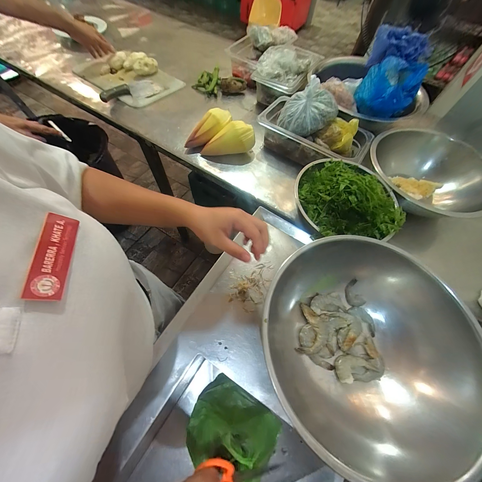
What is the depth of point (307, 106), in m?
0.547
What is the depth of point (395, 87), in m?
0.567
